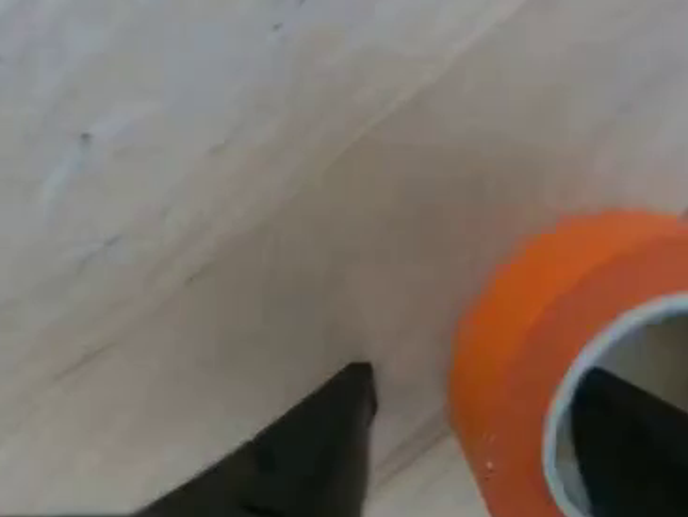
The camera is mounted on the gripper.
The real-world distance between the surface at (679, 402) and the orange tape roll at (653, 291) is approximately 1.5 inches.
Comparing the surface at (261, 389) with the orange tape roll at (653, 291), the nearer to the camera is the orange tape roll at (653, 291).
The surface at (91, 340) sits 4.0 inches from the camera.
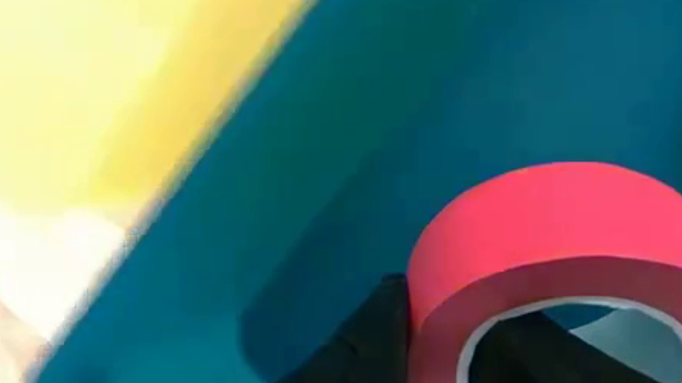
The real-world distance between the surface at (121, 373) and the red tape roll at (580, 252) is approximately 3.8 inches.
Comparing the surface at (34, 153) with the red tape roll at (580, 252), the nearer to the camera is the red tape roll at (580, 252).
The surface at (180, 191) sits 3.7 inches from the camera.
